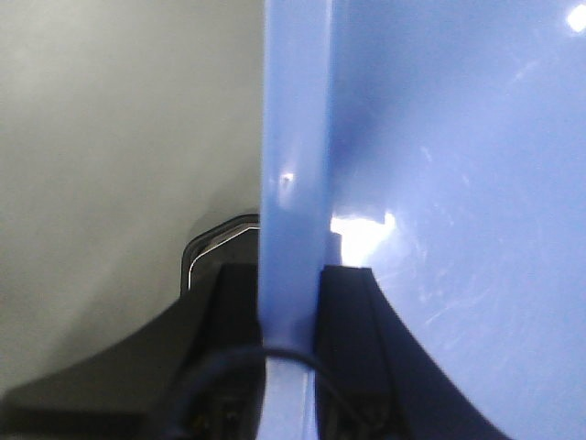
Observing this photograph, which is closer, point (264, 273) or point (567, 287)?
point (264, 273)

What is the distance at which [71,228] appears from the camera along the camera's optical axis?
3.077ft

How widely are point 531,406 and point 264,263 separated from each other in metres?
0.153

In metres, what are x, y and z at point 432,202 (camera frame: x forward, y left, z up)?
(0.174, -0.058, -0.001)

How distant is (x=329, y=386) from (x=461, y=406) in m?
0.019

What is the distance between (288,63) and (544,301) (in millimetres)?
149

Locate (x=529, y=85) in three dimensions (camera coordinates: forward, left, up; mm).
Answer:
(171, -93, 43)

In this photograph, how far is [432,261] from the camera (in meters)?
0.176

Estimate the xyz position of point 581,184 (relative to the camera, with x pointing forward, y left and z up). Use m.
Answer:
(0.170, -0.112, 0.006)

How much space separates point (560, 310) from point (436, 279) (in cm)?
5.0

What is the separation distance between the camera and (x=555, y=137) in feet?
0.565

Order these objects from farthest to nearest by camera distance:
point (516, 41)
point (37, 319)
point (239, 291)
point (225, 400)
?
point (37, 319), point (516, 41), point (239, 291), point (225, 400)

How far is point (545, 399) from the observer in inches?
7.16

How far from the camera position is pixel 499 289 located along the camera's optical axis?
178 millimetres

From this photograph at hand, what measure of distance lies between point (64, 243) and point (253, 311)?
37.67 inches

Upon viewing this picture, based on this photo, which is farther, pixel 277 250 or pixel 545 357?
pixel 545 357

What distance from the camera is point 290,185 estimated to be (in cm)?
9.4

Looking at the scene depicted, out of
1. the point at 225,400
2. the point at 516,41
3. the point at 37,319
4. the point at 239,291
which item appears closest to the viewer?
the point at 225,400

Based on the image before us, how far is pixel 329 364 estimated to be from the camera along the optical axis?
0.076m

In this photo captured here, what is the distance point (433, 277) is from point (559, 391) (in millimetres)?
70

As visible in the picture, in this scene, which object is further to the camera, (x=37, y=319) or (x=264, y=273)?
(x=37, y=319)

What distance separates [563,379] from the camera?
18.0cm

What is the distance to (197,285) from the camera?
9.9 cm
